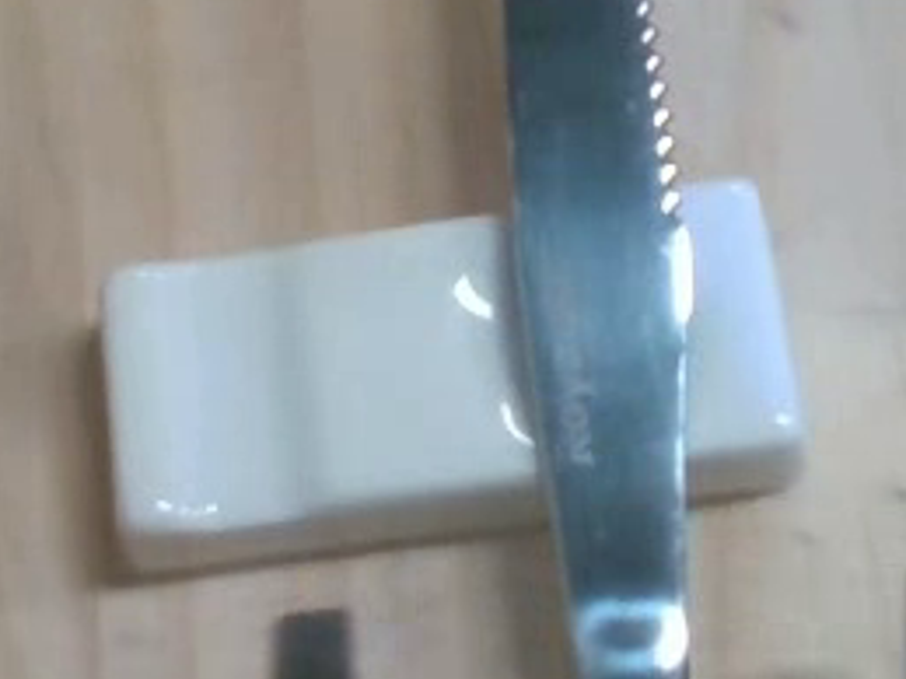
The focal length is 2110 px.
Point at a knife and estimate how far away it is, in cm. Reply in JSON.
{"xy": [599, 246], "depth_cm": 22.4}
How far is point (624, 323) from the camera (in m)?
0.222
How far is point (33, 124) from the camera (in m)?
0.257
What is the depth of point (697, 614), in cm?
23.0
